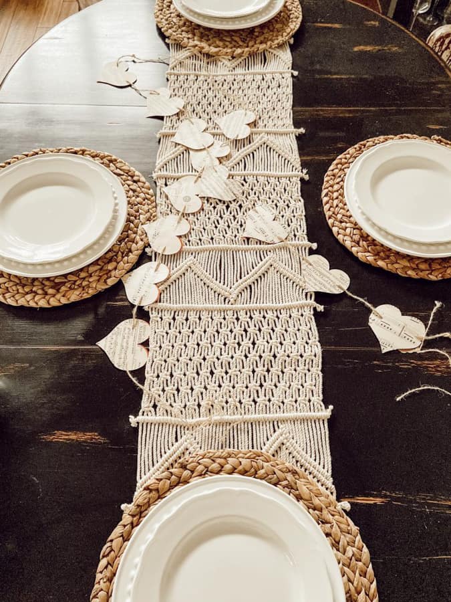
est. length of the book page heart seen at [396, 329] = 0.11 m
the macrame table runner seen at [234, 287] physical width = 0.28 m
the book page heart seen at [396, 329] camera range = 1.25 m
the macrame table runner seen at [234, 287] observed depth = 1.30 m
